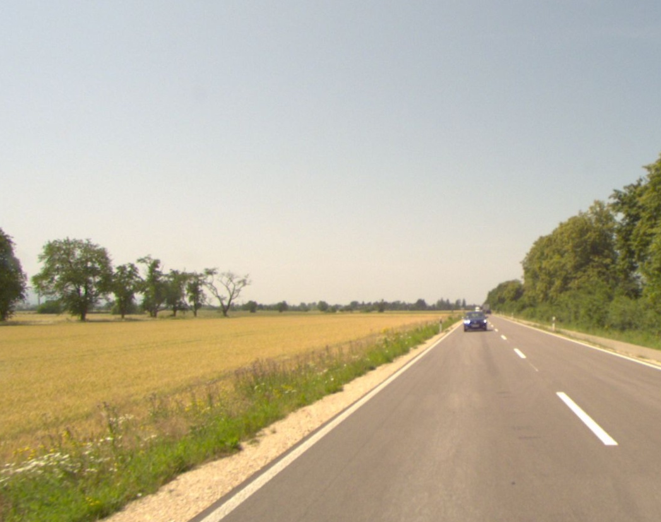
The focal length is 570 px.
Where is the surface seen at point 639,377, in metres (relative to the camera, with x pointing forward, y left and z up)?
(12.31, -7.43, -2.76)

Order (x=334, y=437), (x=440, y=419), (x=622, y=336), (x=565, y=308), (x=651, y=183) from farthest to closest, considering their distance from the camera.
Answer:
(x=565, y=308) > (x=651, y=183) > (x=622, y=336) > (x=440, y=419) > (x=334, y=437)

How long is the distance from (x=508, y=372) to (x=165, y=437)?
843 cm

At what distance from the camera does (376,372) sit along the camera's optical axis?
1713 cm

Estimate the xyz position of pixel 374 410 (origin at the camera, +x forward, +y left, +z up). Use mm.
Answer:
(9741, -830, -2559)

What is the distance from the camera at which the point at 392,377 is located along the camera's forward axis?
1477 centimetres

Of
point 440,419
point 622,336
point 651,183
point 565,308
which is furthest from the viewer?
point 565,308

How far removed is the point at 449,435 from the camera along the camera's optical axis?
7382 millimetres

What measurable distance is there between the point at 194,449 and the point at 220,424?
1.48 feet

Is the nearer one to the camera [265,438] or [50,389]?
[265,438]

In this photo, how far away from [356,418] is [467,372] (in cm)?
633

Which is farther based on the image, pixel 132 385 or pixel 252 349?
pixel 252 349

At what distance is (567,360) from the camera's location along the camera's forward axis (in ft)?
54.9

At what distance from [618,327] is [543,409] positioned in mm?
32071

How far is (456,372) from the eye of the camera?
14892mm

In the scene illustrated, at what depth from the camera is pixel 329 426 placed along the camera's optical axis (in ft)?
29.3

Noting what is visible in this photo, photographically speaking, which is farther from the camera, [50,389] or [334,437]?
[50,389]

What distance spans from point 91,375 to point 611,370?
17.1 metres

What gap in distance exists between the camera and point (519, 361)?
16593 millimetres

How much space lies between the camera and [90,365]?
2637cm

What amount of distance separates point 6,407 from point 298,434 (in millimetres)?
10300

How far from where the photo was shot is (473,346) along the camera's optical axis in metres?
24.0

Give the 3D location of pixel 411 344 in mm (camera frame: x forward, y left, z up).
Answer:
(27127, -4100, -4006)
